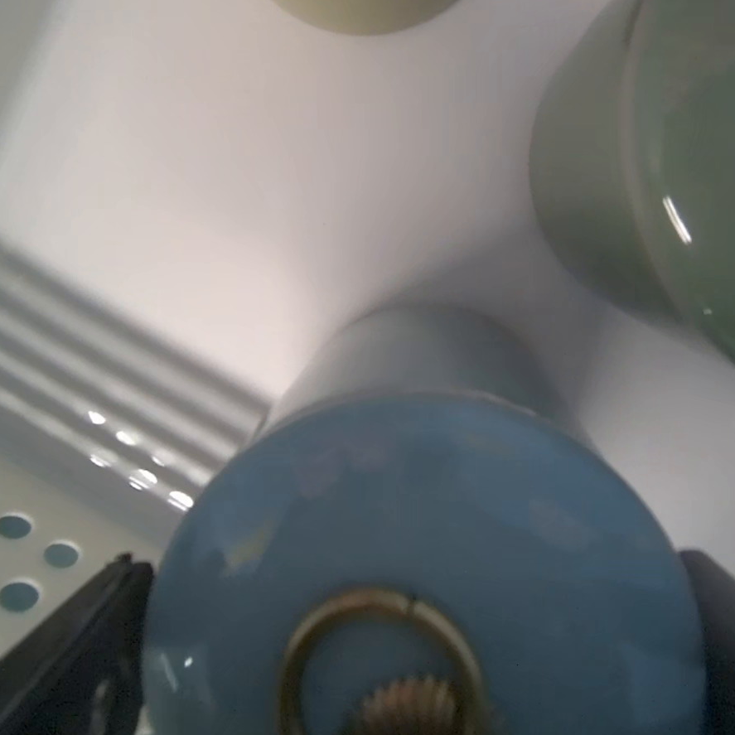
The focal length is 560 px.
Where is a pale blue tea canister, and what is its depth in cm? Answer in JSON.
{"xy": [426, 621], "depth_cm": 6.5}
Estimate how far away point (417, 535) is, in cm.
6.8
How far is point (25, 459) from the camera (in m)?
0.160
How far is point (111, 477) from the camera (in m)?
0.165
